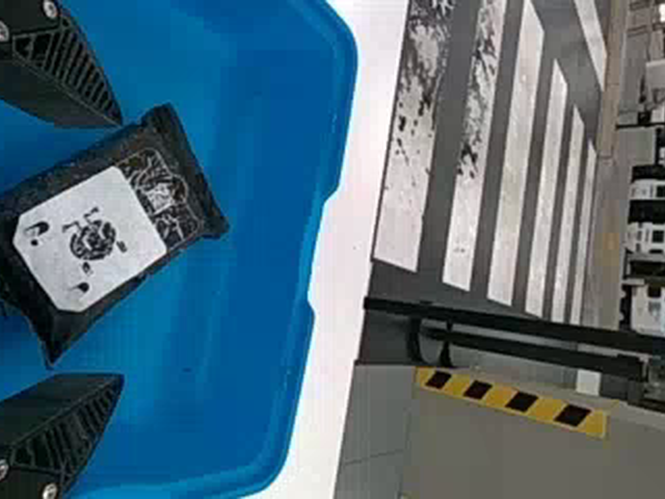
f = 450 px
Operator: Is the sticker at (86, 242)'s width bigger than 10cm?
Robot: No
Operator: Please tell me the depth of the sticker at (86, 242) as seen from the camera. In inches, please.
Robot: 9.1
